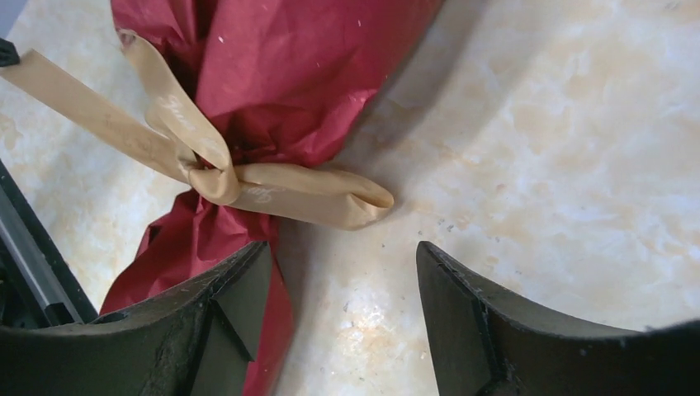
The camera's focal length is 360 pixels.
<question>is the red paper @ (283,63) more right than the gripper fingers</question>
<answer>Nope</answer>
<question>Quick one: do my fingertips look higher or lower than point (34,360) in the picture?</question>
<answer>Higher</answer>
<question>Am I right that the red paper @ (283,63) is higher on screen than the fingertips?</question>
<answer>Yep</answer>
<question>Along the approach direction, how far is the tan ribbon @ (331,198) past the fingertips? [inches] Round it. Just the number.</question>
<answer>2</answer>
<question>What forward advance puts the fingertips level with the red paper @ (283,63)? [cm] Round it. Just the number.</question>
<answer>7</answer>
